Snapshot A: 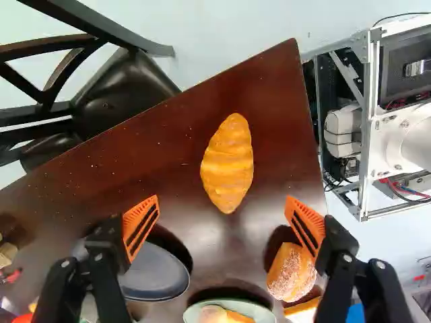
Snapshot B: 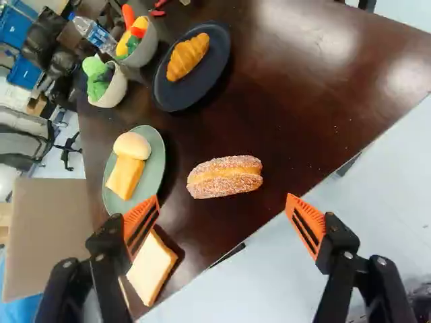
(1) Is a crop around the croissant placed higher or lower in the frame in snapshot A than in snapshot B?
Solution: lower
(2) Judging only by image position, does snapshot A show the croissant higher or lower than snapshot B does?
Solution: lower
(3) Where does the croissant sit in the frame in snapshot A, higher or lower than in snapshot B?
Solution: lower
